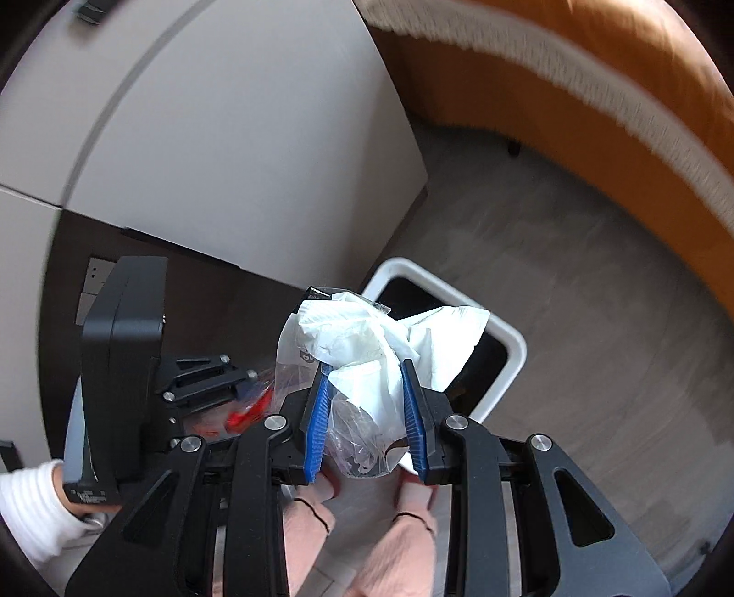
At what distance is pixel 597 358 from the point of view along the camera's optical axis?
44.8cm

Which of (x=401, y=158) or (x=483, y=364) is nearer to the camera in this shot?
(x=483, y=364)

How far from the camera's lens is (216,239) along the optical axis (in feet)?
0.829

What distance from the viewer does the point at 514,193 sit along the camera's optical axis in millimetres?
563

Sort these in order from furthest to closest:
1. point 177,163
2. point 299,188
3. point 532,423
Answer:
point 532,423 → point 299,188 → point 177,163

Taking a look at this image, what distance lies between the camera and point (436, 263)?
614 millimetres

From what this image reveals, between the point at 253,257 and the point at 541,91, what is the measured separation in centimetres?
46.2

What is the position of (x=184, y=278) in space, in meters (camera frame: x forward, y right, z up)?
(0.640, -0.486, 0.061)

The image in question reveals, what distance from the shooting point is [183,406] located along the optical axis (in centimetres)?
13.5

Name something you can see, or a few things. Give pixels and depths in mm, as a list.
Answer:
- white cabinet (220, 137): 193 mm

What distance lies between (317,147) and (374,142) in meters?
0.108

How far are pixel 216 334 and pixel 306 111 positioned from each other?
2.583 feet

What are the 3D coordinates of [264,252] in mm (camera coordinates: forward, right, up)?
(321, -123, 59)

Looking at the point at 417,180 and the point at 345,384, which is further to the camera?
the point at 417,180

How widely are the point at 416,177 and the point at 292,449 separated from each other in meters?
0.539

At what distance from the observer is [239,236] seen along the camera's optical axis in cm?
27.7

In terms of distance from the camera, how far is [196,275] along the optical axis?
671 mm

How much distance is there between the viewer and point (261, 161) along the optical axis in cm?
24.4
